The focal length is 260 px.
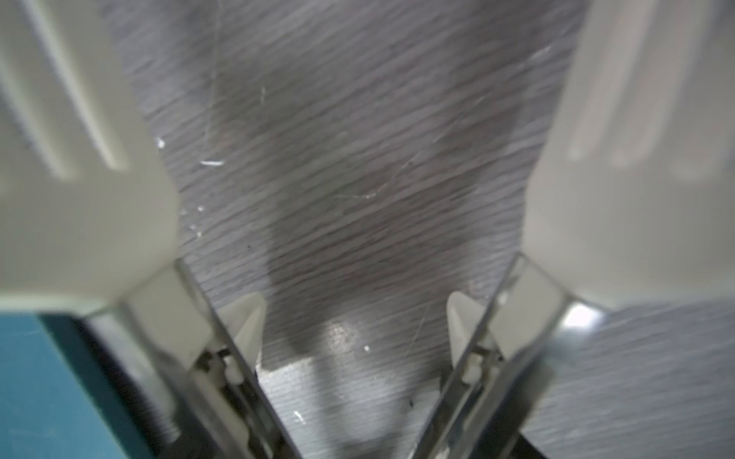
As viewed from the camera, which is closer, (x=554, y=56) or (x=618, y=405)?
(x=554, y=56)

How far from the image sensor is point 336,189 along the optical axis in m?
0.08

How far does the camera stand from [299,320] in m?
0.09

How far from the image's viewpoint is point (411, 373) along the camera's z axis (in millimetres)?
95

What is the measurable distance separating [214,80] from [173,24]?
17 mm

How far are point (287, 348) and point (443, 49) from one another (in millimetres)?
103

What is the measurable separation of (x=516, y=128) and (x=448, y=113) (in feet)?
0.06

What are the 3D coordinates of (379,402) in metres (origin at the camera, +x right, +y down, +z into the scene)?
(0.011, 0.062, 0.100)

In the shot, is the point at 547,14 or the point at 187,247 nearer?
the point at 547,14

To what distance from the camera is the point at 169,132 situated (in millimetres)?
80

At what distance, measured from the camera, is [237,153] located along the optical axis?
0.264 feet

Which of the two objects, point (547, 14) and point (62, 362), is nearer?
point (547, 14)

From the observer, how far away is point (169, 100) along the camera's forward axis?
78 millimetres

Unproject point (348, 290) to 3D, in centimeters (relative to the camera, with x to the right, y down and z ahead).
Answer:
(-0.1, 1.9, 8.9)

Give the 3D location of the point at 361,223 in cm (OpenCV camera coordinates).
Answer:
(0.3, -0.3, 8.3)

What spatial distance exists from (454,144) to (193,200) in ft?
0.28

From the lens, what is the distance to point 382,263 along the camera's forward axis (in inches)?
3.37

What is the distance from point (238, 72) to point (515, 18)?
0.07 meters

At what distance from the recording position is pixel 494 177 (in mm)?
76

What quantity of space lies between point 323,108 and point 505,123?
0.05 meters

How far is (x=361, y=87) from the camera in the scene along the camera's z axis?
2.87 inches
